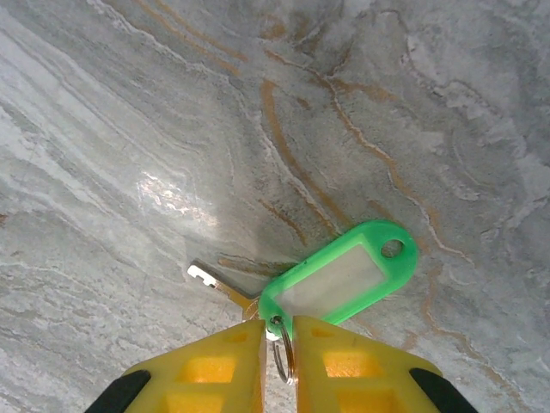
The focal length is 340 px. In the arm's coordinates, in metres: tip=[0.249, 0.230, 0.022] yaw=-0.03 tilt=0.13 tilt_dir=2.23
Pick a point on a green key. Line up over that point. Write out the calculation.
Green key: pixel (339, 275)
Spot straight below the gripper: (281, 320)
Offset right in the image ≈ 0.017 m
Offset up in the image ≈ 0.015 m
Image right, in the arm's axes = (cos(yaw), sin(yaw)) = (cos(-0.03), sin(-0.03)) = (1.000, -0.030)
Image up, in the arm's axes = (-sin(yaw), cos(yaw)) = (0.030, 1.000)
Move = offset right · image right + offset up · image up = 0.017 · (1.000, -0.030) + 0.015 · (0.030, 1.000) = (0.017, 0.014) m
Goal = tip + move = (0.249, 0.230) + (0.017, 0.014) = (0.266, 0.244) m
Distance to move = √(0.017² + 0.014²) = 0.022 m
Lined up to begin with (within 0.02 m)? 0.022 ≥ 0.02, so no
